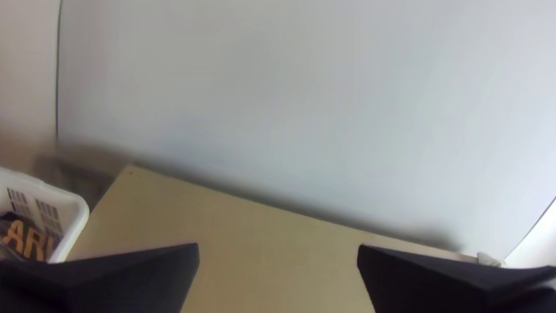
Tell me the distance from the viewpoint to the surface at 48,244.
43.8 centimeters
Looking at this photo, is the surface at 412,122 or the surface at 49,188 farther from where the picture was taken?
the surface at 412,122
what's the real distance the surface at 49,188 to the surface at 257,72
51.4 centimeters
